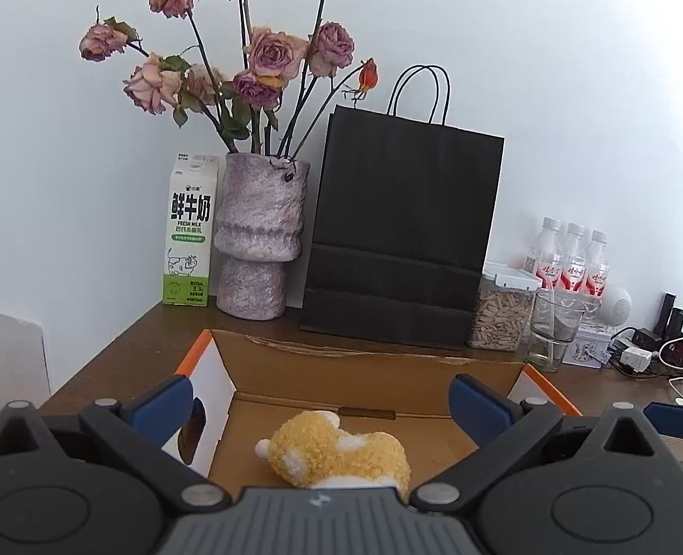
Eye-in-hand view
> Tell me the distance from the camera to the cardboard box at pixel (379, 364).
About 377 mm
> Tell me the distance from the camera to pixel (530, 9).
About 571 mm
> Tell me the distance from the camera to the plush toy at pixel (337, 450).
About 246 mm
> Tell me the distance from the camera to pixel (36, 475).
About 50 mm
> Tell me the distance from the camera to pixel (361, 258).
About 566 mm
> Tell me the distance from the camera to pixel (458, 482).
About 64 mm
